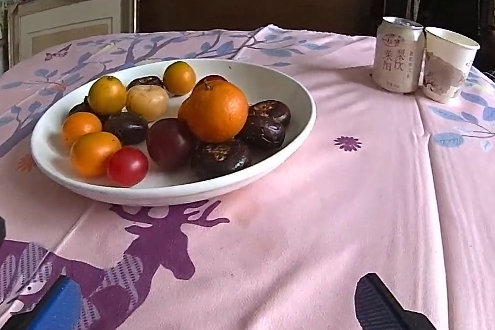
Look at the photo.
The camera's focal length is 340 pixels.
After mirroring the image left-to-right, which would appear higher, the bigger orange @ (215,109) or the paper cup?
the paper cup

To approach the paper cup from the side facing the bigger orange @ (215,109), do I come in from the left or right, in the camera view?
left

Would 'it's to the right of the paper cup' be a correct hint for locating the bigger orange @ (215,109) in this photo?
no

